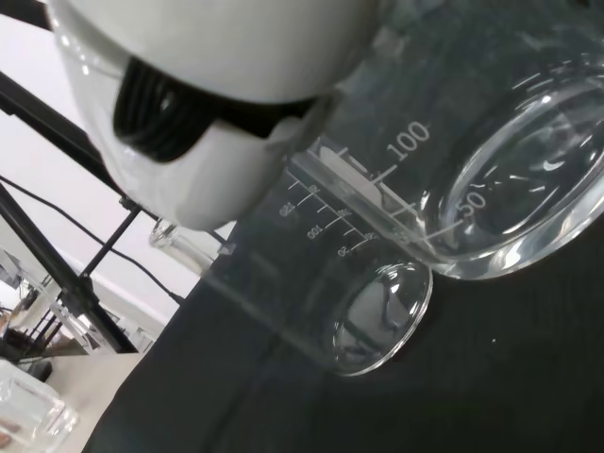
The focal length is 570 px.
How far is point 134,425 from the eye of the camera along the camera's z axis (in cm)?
40.6

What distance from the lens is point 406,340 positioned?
0.220 metres

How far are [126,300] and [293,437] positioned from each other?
6.895ft

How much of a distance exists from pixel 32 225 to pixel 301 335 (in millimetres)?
498

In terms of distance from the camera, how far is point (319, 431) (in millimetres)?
227

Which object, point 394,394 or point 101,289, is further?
point 101,289

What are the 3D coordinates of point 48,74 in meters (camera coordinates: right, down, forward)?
(-0.711, -0.428, 1.619)

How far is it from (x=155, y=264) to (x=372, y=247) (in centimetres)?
175.9

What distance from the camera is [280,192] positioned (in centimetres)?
25.4

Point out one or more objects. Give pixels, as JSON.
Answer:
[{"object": "free beaker", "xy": [368, 303]}, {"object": "held beaker", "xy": [491, 142]}]

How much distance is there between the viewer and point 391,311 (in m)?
0.237

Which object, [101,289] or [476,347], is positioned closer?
[476,347]

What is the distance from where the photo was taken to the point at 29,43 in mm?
1593

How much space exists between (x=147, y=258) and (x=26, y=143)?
51.8 cm

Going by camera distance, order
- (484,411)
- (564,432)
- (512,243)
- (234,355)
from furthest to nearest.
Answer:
1. (234,355)
2. (512,243)
3. (484,411)
4. (564,432)

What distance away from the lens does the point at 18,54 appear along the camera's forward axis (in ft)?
5.292

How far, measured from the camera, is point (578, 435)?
141 mm

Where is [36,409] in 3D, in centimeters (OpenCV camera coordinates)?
(-27.4, 18.6, 59.6)
